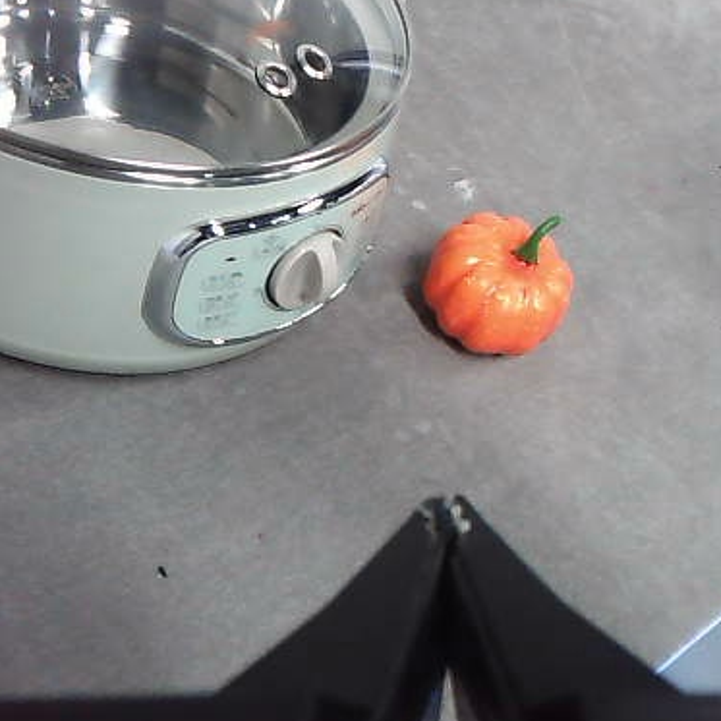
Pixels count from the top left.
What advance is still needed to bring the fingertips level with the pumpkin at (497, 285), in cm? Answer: approximately 33.7cm
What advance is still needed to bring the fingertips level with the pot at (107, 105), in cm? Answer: approximately 38.5cm
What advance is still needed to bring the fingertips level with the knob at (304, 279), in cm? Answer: approximately 25.4cm
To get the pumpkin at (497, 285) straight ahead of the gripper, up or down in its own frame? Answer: down
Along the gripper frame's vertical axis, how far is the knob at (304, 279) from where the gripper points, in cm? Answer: down: 3.4cm
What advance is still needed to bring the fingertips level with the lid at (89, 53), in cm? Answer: approximately 36.6cm
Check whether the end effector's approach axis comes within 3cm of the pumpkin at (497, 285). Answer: no
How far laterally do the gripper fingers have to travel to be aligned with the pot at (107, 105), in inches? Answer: left: 7.3in
